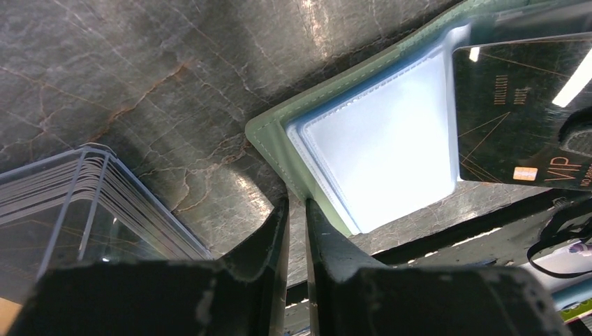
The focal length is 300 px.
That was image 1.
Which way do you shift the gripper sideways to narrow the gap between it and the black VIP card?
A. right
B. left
A. right
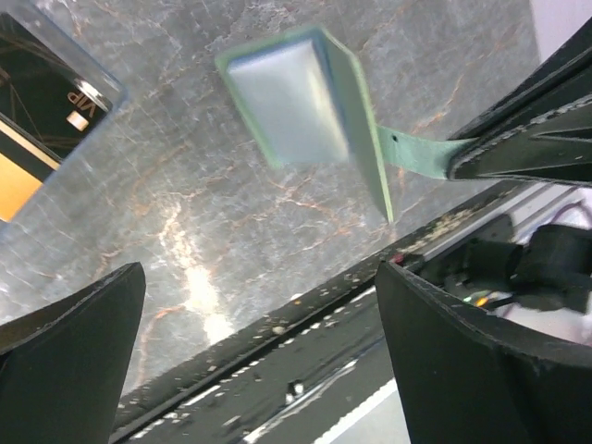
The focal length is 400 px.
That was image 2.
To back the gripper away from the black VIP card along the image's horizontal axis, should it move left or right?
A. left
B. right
B. right
